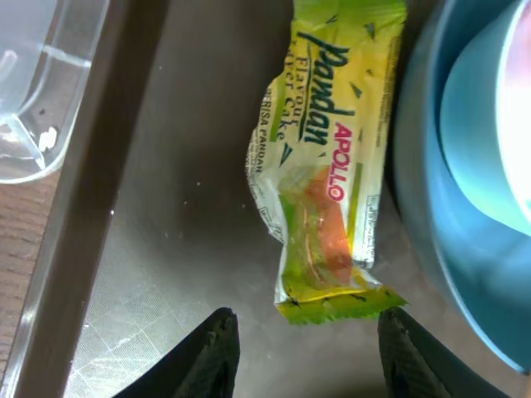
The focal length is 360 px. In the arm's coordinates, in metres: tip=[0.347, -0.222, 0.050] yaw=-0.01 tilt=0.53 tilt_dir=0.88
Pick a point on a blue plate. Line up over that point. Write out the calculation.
Blue plate: at (498, 271)
Spot straight below the gripper: (274, 295)
Error right in the picture ≈ 0.120 m
Error up in the picture ≈ -0.005 m (measured in the arm's xy plane; from this camera angle, the point appears above the landing spot)
Picture right, in the arm's axes = (cos(yaw), sin(yaw)) = (cos(-0.01), sin(-0.01)) = (1.000, -0.010)
Picture up, in the arm's axes = (-sin(yaw), cos(yaw)) = (0.010, 1.000)
Move = error right · picture right + error up · picture up = 0.120 · (1.000, -0.010) + (-0.005) · (0.010, 1.000) = (0.120, -0.006) m
New position = tip + move = (0.347, -0.222) + (0.120, -0.006) = (0.467, -0.228) m
Length of the move = √(0.120² + (-0.006)²) = 0.120 m
Lined up already (within 0.02 m)? 0.120 ≥ 0.02, so no
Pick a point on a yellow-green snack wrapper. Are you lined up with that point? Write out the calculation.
Yellow-green snack wrapper: at (319, 138)
Spot straight below the gripper: (274, 295)
Error right in the picture ≈ 0.020 m
Error up in the picture ≈ 0.055 m
Picture right, in the arm's axes = (cos(yaw), sin(yaw)) = (cos(-0.01), sin(-0.01)) = (1.000, -0.010)
Picture up, in the arm's axes = (-sin(yaw), cos(yaw)) = (0.010, 1.000)
Move = error right · picture right + error up · picture up = 0.020 · (1.000, -0.010) + 0.055 · (0.010, 1.000) = (0.021, 0.055) m
New position = tip + move = (0.347, -0.222) + (0.021, 0.055) = (0.368, -0.167) m
Length of the move = √(0.021² + 0.055²) = 0.059 m
Lined up (within 0.02 m)? 0.059 ≥ 0.02, so no
